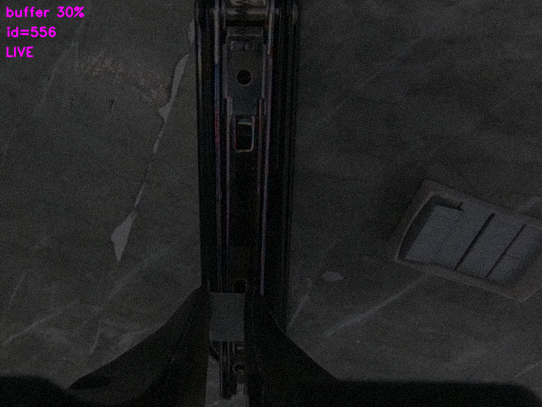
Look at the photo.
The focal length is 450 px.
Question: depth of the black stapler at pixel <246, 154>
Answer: About 0.14 m

